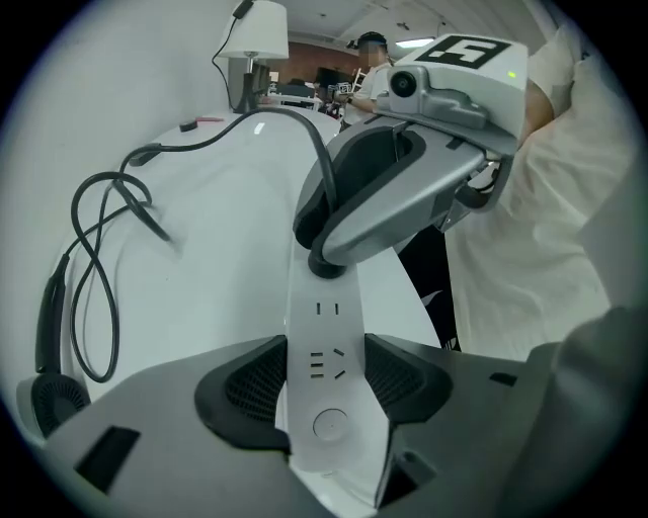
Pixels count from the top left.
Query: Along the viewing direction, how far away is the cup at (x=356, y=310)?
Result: I can't find the cup in this picture.
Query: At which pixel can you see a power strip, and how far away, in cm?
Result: (x=322, y=293), 9.9 cm
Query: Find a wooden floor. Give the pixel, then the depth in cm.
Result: I can't see the wooden floor here.
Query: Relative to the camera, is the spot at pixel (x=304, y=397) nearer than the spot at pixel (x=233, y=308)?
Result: yes
